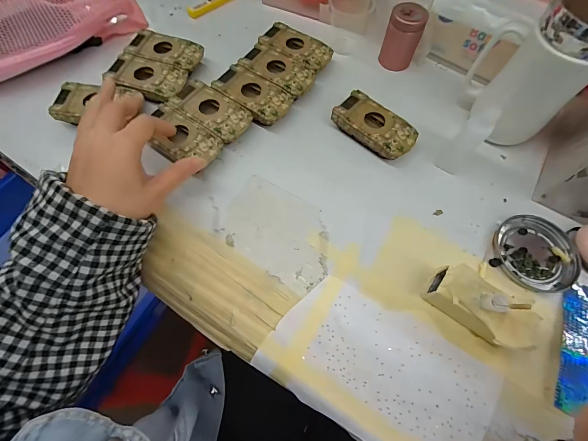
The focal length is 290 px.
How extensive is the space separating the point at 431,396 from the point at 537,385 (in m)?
0.095

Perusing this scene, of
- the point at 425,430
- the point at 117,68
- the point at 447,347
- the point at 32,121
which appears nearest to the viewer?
the point at 425,430

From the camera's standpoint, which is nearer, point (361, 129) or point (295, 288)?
point (295, 288)

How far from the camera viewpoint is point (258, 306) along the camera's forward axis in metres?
0.267

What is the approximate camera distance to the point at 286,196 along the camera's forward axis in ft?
1.058

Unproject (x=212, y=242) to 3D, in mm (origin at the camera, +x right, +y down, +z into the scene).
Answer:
(-83, 22, 295)

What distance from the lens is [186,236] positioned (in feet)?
0.958

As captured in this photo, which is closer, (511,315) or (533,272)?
(511,315)

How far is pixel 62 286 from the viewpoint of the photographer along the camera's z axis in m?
0.210

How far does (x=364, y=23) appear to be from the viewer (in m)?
0.406

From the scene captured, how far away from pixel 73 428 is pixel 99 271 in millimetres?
100

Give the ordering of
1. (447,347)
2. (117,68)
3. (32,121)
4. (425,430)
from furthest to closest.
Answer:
(32,121)
(117,68)
(447,347)
(425,430)

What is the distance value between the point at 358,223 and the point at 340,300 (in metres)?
0.084

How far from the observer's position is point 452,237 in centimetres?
30.4

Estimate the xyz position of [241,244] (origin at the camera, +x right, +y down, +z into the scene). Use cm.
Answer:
(-5.4, 2.5, 30.0)

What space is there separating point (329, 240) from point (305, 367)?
12.1 centimetres

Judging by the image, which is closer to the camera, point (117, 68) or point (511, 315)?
point (511, 315)

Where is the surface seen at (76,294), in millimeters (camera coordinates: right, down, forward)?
(-162, 55, 216)

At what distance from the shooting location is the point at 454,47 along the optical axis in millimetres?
386

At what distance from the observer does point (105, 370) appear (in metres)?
0.436

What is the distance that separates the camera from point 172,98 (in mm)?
348

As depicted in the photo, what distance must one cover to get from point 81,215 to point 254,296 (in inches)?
5.97

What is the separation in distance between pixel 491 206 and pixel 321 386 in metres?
0.262
